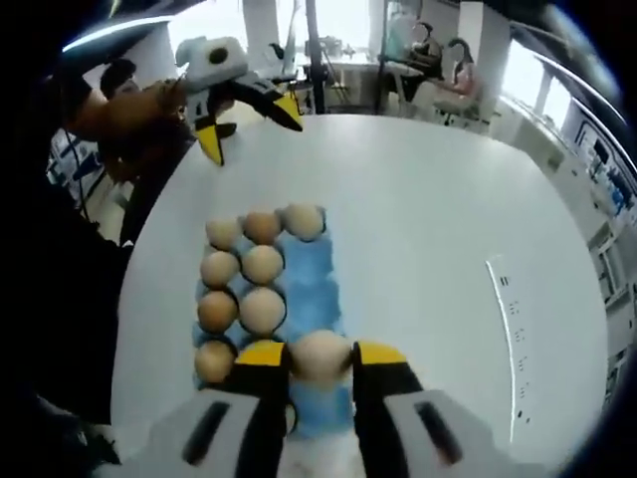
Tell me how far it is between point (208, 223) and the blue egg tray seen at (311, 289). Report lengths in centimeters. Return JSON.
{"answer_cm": 14}
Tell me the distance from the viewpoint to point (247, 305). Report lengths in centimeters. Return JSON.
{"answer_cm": 16}
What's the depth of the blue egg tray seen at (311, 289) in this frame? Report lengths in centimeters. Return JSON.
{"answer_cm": 19}
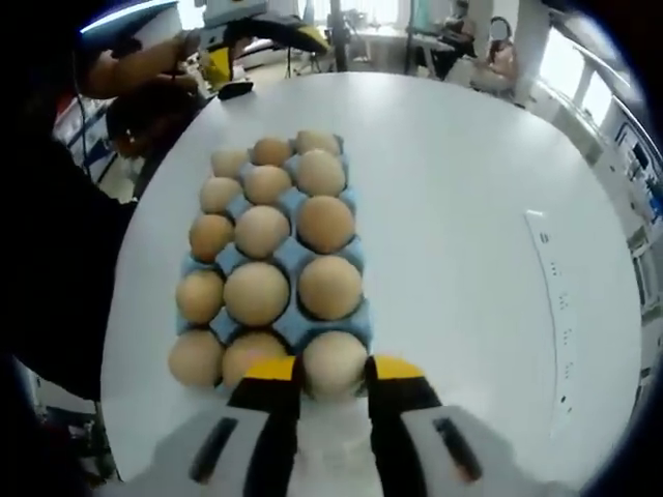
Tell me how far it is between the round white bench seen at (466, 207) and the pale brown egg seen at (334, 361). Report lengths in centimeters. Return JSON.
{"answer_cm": 20}
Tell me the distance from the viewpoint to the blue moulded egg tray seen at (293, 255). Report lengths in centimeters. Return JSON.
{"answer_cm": 14}
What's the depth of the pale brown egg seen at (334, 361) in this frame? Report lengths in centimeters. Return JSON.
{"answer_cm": 10}
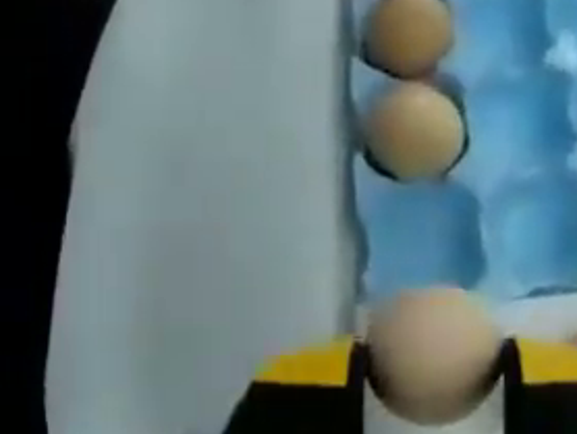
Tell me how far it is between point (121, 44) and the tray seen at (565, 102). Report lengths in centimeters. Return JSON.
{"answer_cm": 28}
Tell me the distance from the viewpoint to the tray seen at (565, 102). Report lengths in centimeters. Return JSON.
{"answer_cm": 15}
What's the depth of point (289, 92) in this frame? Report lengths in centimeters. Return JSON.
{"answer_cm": 23}
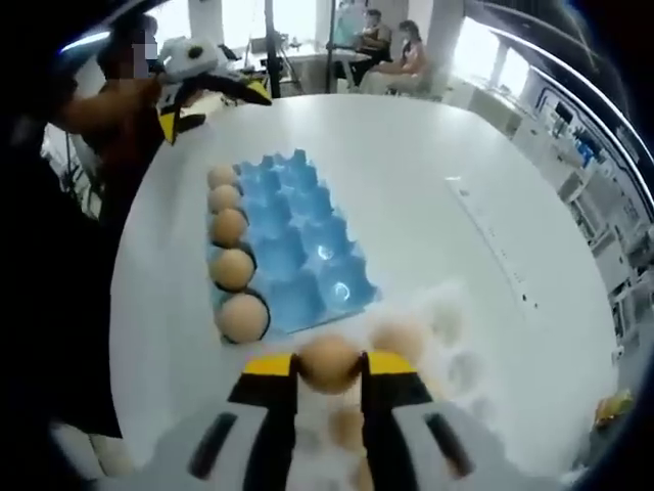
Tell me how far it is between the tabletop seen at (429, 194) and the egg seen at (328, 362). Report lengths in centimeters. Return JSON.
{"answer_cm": 29}
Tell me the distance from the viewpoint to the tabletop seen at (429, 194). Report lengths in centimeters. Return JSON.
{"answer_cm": 30}
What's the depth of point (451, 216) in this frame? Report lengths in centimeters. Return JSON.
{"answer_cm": 28}
